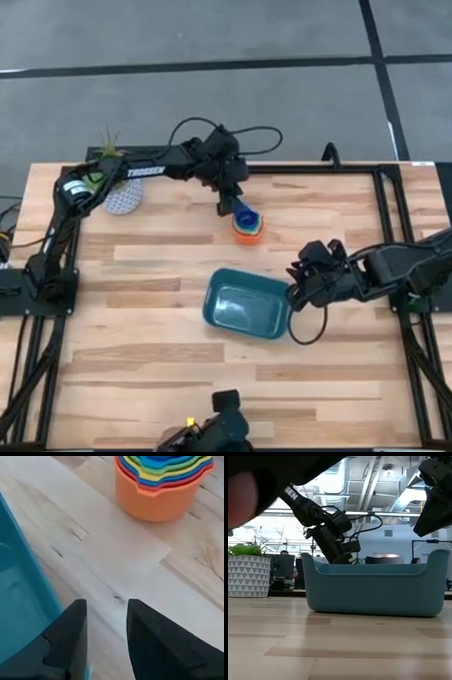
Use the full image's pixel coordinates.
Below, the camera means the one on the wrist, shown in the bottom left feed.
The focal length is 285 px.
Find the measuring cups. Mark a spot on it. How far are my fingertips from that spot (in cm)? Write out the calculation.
Where the fingertips would meet: at (106, 612), depth ≈ 10.9 cm
Measuring cups: at (163, 470), depth ≈ 23.3 cm
Ahead = object depth - fingertip depth = 23.3 - 10.9 = 12.4 cm
Right of the fingertips ≈ 5.8 cm
Down from the fingertips ≈ -9.6 cm
Straight-line distance = sqrt(ahead^2 + right^2 + down^2) = sqrt(12.4^2 + 5.8^2 + (-9.6)^2) = 16.7 cm
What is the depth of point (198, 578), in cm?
26.1
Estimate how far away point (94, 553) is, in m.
0.28
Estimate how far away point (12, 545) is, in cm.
28.7
